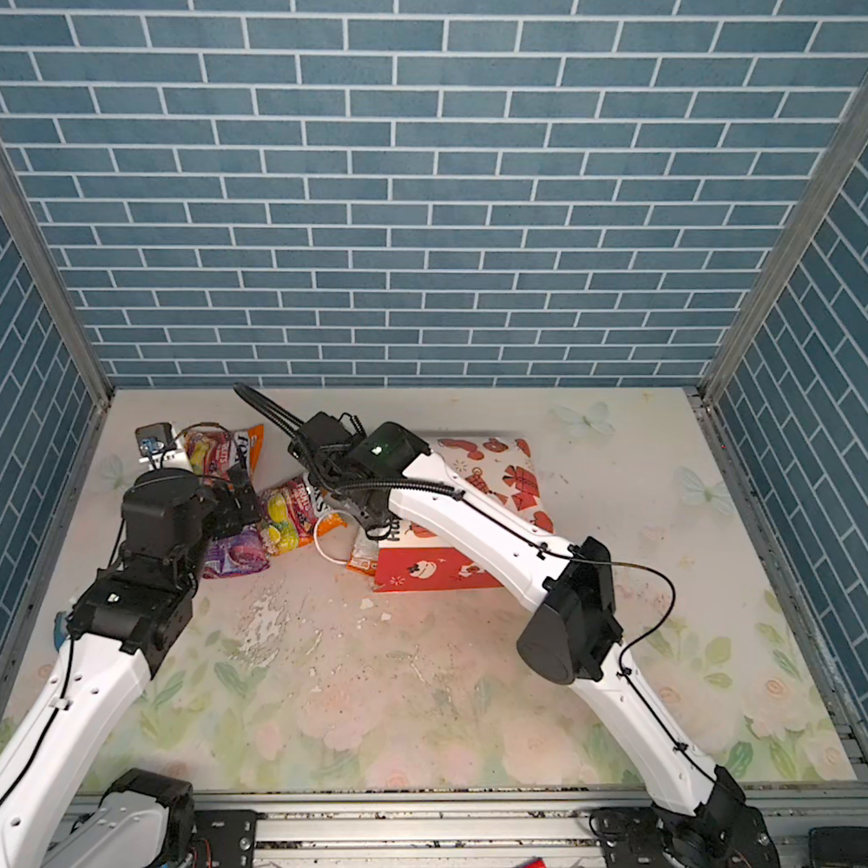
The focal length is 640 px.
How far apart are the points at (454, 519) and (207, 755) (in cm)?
48.9
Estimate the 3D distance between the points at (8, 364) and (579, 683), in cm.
92.6
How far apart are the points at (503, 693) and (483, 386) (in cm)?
61.4
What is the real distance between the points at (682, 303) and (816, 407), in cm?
28.1
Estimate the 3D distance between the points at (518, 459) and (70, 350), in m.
0.837
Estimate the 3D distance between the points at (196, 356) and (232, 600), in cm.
50.6
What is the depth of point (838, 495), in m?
0.936
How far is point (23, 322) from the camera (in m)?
1.034
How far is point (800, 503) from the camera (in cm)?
102.4
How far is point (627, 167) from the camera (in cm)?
94.5
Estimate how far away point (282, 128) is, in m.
0.901
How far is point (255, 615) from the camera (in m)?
0.949
